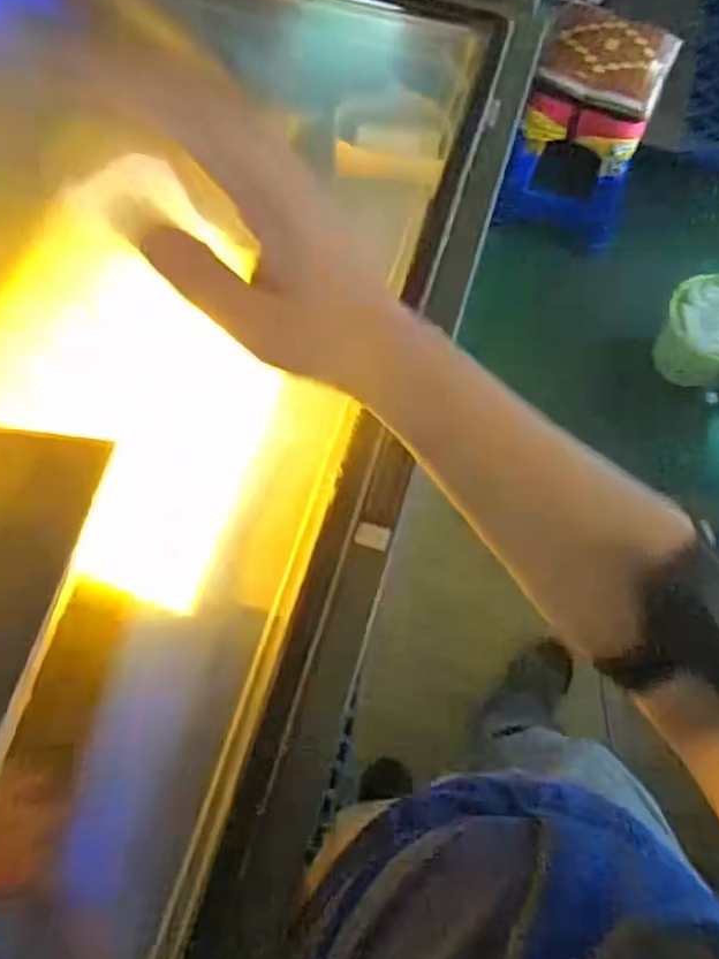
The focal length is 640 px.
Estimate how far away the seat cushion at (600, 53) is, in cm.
164.3
